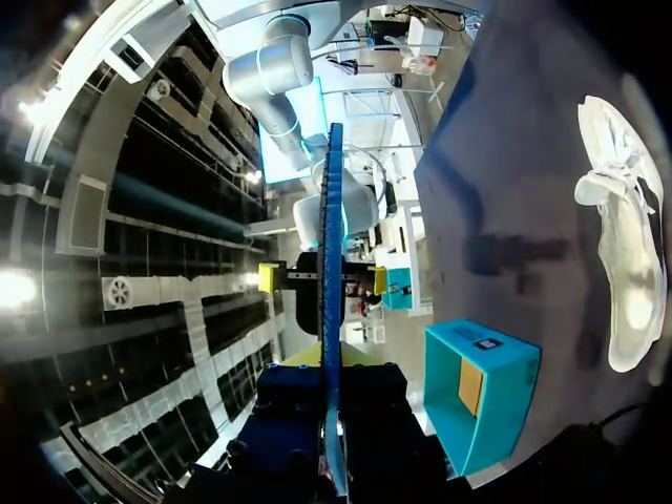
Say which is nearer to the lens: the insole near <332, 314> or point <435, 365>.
In this photo, of the insole near <332, 314> and point <435, 365>, the one closer to the camera is the insole near <332, 314>.
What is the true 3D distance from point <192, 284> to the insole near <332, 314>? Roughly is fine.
The Euclidean distance from point <192, 284> to the insole near <332, 314> measures 5.6 m.
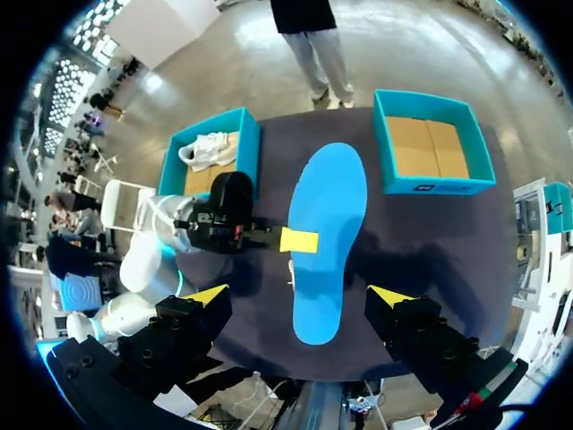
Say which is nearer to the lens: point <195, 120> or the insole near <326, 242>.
In this photo, of point <195, 120> and the insole near <326, 242>, the one closer to the camera is the insole near <326, 242>.
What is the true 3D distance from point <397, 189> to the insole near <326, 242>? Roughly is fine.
The Euclidean distance from point <397, 189> to the insole near <326, 242> measures 0.4 m.
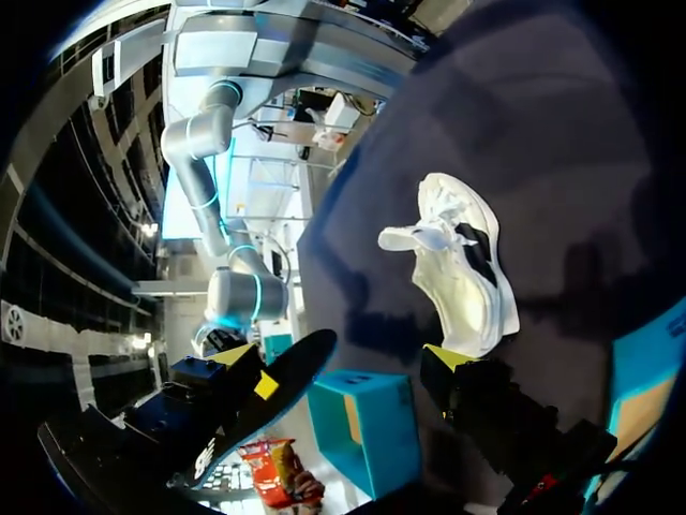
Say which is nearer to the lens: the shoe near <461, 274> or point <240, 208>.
In this photo, of the shoe near <461, 274> and point <240, 208>, the one closer to the camera is the shoe near <461, 274>.
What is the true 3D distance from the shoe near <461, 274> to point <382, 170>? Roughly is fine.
The Euclidean distance from the shoe near <461, 274> to point <382, 170> measures 0.4 m.
